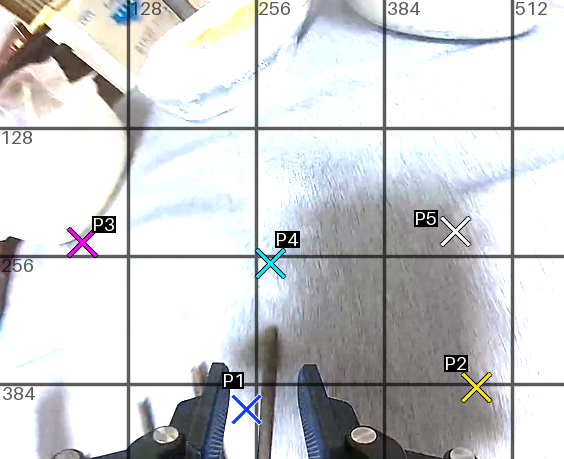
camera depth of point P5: 13 centimeters
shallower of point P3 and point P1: Point P1
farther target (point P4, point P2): Point P4
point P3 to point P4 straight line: 21 centimeters
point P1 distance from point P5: 12 centimeters
